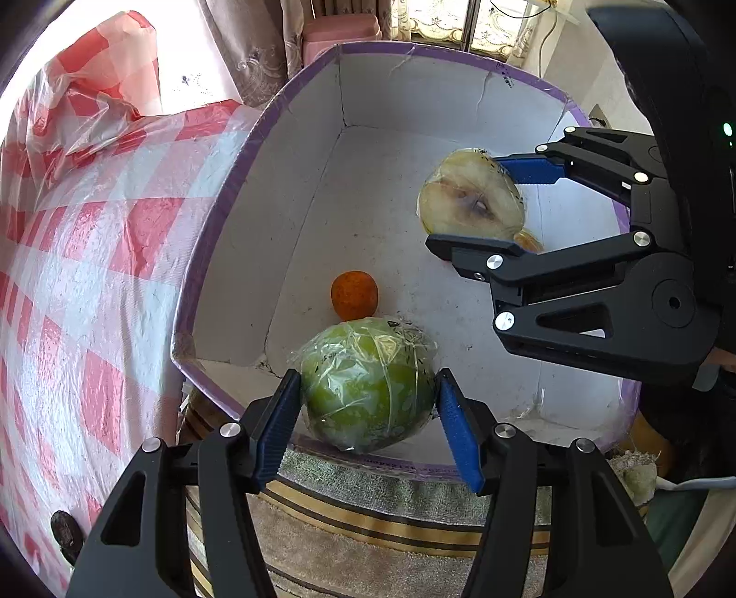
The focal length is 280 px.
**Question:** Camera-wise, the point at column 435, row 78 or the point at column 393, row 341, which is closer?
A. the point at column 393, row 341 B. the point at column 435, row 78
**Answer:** A

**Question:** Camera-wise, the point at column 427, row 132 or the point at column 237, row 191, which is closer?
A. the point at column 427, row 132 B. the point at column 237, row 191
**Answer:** B

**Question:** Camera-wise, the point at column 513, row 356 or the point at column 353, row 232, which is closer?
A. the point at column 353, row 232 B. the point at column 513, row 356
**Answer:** B

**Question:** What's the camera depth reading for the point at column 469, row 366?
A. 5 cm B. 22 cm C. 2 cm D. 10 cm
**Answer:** B

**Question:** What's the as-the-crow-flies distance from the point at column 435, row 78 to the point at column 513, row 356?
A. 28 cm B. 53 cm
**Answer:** A

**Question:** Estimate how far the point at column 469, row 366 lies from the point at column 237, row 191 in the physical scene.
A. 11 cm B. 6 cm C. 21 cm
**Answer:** C

